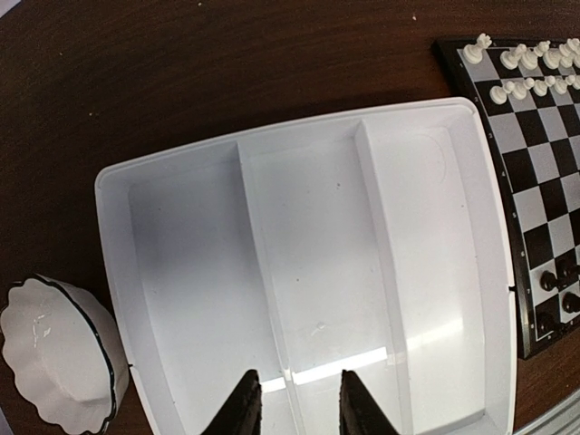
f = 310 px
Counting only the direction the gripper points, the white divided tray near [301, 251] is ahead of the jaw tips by 12.2 centimeters.
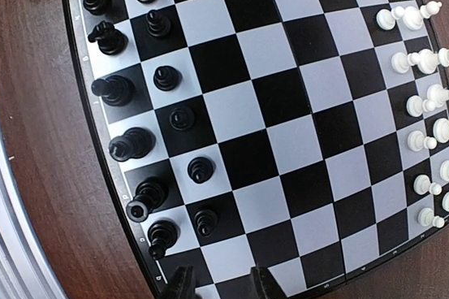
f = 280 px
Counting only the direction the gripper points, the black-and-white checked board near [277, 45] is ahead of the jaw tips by 11.4 centimeters.
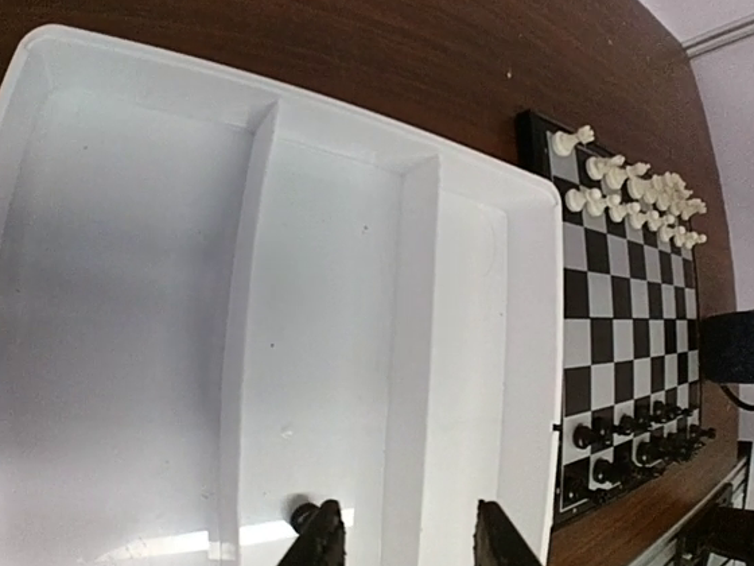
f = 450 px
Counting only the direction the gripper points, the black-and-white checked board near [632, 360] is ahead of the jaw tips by 20.8 centimeters.
